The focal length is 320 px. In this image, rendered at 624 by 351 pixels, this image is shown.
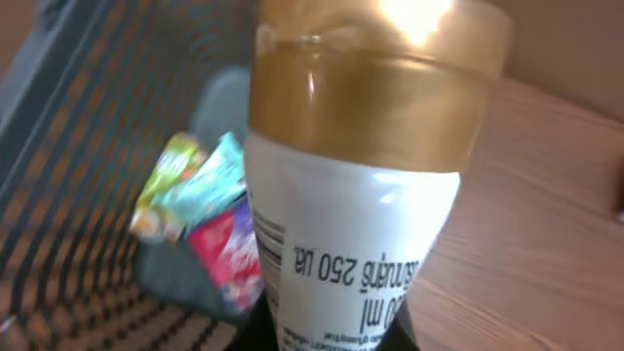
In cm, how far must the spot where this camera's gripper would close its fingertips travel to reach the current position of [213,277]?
37.4

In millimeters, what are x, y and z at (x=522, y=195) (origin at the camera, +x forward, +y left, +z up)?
(497, -331, -30)

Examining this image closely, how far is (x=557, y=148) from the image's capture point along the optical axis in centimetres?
51.5

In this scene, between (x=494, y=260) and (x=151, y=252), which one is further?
(x=494, y=260)

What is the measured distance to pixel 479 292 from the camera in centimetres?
46.5

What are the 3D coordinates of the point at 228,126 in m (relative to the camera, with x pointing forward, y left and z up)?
(0.494, 0.132, 0.078)

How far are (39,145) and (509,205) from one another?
0.596 metres

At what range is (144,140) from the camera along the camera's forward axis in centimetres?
40.5

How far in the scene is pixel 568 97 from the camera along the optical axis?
21.00 inches

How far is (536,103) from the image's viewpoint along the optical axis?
53.3cm

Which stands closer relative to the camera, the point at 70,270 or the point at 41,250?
the point at 41,250

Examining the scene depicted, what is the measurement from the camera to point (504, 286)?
46.7cm

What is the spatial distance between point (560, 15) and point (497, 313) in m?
0.429

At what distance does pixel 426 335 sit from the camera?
45.2cm

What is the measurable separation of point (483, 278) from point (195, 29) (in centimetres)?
54.4

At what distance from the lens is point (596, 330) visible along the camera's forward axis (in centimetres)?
45.3

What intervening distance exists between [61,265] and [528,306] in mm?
605

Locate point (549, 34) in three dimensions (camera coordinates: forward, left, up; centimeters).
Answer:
(46.2, -34.9, 20.9)

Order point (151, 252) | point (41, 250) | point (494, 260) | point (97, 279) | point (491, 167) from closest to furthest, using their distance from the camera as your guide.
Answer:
point (41, 250) → point (97, 279) → point (151, 252) → point (494, 260) → point (491, 167)

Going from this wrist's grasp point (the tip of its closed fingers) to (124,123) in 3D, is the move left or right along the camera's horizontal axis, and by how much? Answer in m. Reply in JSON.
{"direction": "left", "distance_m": 0.217}

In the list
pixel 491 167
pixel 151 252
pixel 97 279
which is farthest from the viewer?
pixel 491 167

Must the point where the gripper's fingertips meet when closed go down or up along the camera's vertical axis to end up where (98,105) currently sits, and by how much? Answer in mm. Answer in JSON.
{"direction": "up", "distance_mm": 106}

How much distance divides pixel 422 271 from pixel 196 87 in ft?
1.450

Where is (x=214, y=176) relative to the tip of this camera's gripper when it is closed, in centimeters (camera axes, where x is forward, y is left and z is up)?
(33.4, 13.3, 3.3)

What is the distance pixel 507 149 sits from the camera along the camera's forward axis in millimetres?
515

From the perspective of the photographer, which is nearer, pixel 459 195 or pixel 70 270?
pixel 70 270

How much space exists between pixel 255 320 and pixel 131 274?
0.446m
